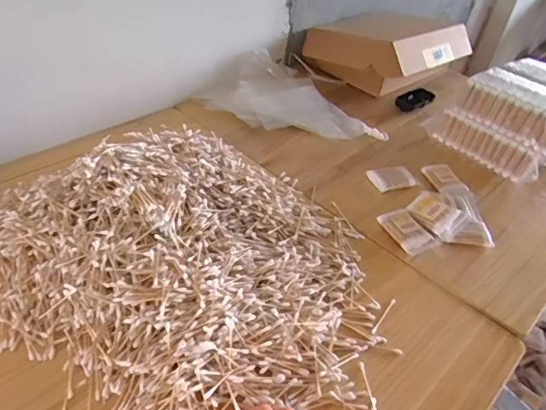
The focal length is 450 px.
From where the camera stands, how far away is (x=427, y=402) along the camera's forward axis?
55.9 centimetres

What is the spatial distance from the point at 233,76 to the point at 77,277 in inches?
28.57

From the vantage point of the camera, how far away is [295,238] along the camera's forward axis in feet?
2.461

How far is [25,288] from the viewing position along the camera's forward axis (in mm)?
615

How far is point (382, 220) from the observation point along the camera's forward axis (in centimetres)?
81.9

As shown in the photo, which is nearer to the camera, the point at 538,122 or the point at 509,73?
the point at 538,122

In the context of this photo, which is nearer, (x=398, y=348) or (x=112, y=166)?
(x=398, y=348)

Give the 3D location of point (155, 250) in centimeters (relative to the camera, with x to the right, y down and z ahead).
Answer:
(-16.3, 6.3, 62.3)

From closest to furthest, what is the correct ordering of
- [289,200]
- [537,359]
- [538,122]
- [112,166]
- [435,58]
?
[112,166] → [289,200] → [538,122] → [537,359] → [435,58]

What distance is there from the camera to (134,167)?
71.6cm

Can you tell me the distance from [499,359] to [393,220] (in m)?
0.274

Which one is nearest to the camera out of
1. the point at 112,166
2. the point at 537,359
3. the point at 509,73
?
the point at 112,166

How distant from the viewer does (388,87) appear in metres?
1.155

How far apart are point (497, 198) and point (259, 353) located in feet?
2.030

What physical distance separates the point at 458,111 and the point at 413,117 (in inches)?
5.24

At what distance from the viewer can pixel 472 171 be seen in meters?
1.044

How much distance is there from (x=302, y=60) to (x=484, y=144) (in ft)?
1.773

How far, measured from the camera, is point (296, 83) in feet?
3.833

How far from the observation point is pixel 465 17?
2100mm

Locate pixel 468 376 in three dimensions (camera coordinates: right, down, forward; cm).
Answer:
(25.9, 22.7, 61.4)

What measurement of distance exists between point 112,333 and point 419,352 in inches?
15.98

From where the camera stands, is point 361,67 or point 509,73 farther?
point 361,67

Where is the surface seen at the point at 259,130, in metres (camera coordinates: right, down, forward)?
(-0.031, -0.169, 1.028)
